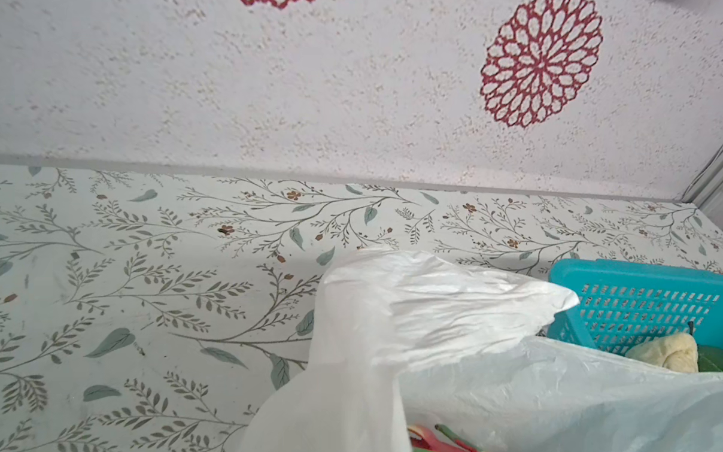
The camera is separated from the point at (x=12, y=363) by 0.31 m.
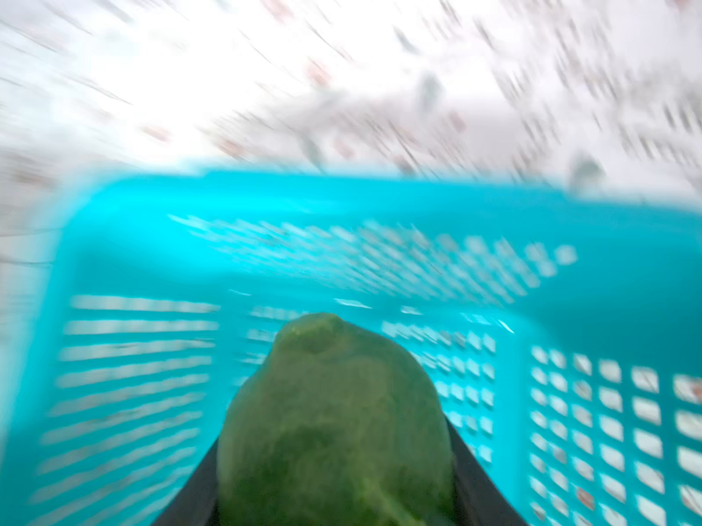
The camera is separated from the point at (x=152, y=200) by 0.12 m.
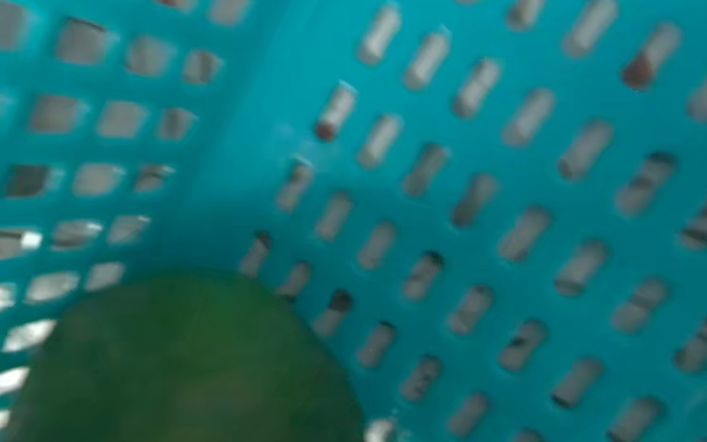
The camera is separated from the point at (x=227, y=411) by 0.09 m.
